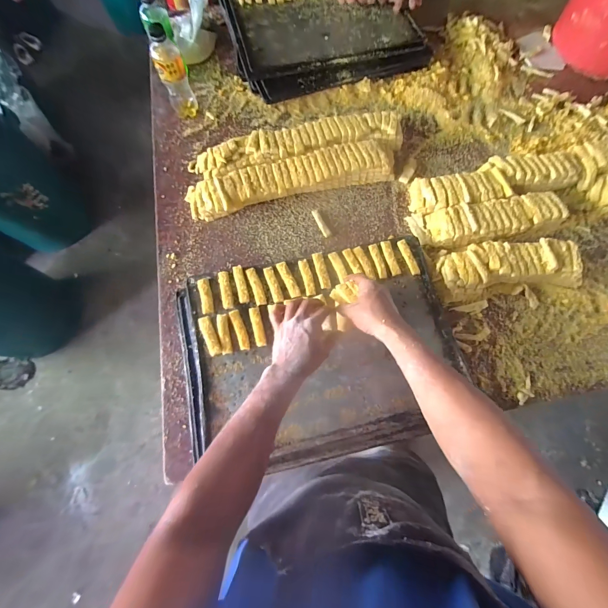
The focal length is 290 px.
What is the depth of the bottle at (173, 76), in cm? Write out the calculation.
Opposite edges: (152, 23), (191, 117)
Real size ≈ 22.3 cm
Size in pixels = sqrt((191 - 152)^2 + (117 - 23)^2) = 102 px
Distance from the camera = focal length * real size / size in pixels = 290 * 22.3 / 102 = 63.4 cm
